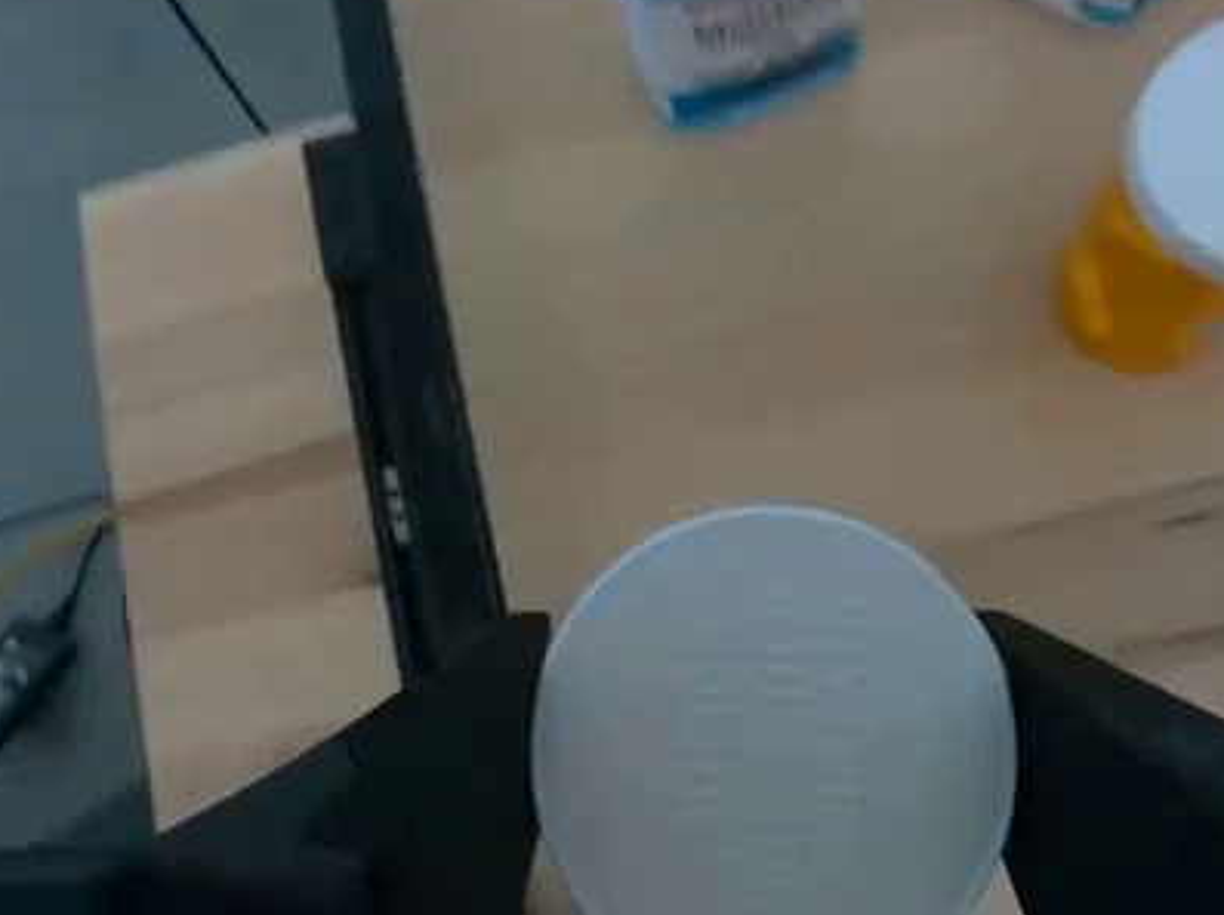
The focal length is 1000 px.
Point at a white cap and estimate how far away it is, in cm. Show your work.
Pixel: (769, 759)
Endpoints: (531, 759), (1015, 759)
Span in the image = 1015 − 531 = 484 px
Actual span ≈ 4.5 cm
Distance from the camera = focal length × actual span ÷ span in the image = 1000 × 4.5 ÷ 484 = 9.3 cm
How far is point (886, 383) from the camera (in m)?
0.22
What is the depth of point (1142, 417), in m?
0.21
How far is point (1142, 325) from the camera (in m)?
0.19
